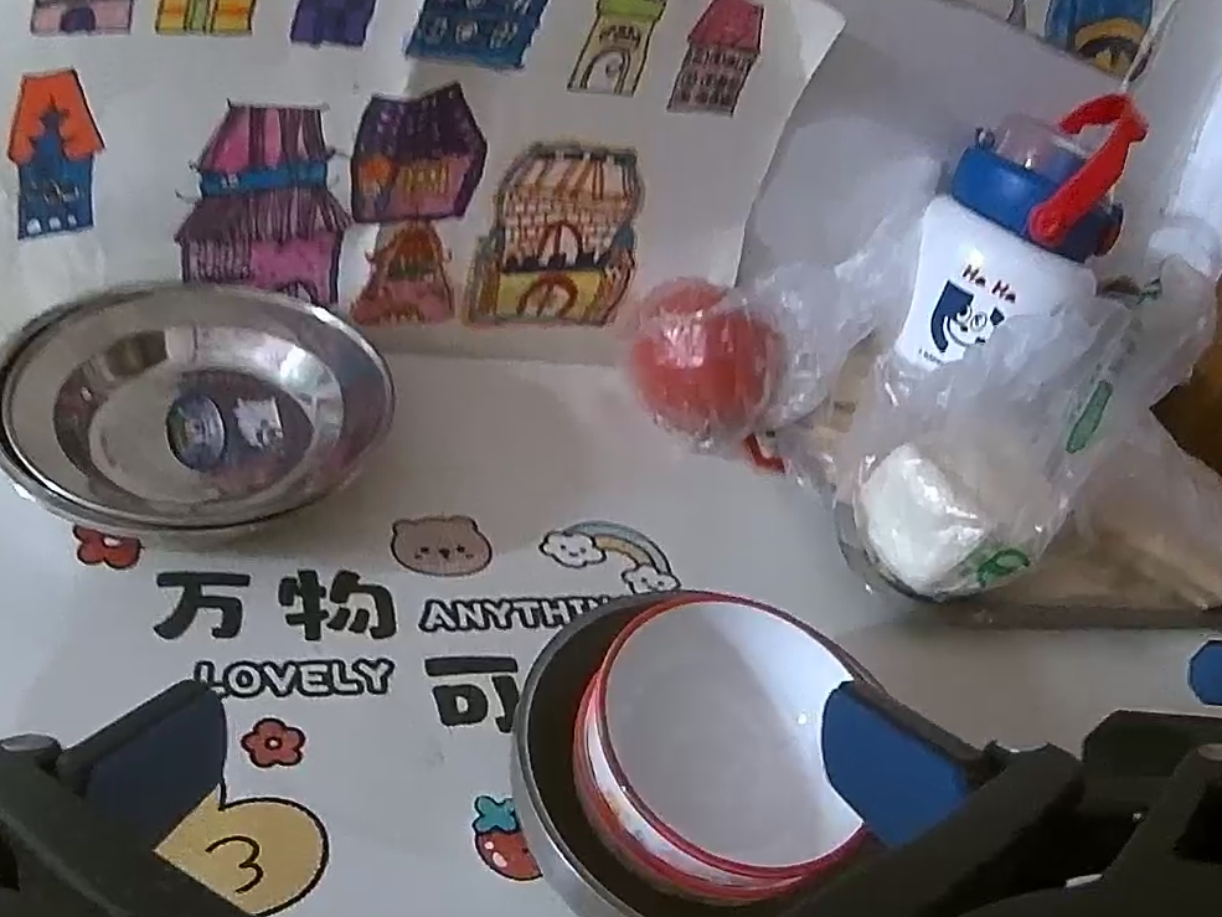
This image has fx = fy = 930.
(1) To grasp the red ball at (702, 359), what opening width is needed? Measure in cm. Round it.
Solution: About 7 cm
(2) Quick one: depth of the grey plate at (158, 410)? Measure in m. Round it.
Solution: About 0.37 m
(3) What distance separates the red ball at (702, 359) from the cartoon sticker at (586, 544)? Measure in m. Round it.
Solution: About 0.11 m
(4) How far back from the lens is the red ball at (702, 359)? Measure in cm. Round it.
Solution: About 42 cm
